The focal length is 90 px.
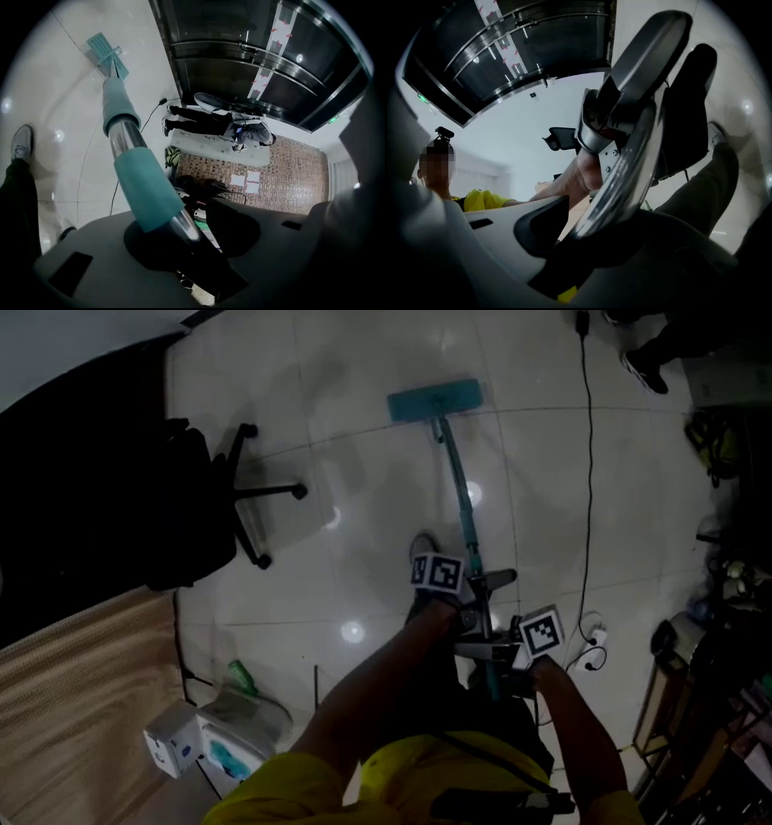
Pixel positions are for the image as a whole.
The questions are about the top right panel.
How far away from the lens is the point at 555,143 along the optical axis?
1188 mm
